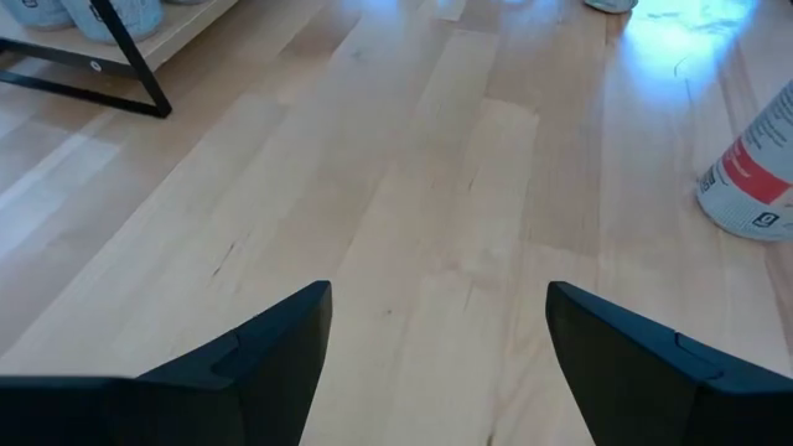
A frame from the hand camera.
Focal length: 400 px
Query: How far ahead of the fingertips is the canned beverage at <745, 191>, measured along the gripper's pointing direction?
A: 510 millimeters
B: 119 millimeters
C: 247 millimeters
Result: B
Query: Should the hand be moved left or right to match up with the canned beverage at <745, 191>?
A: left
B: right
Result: B
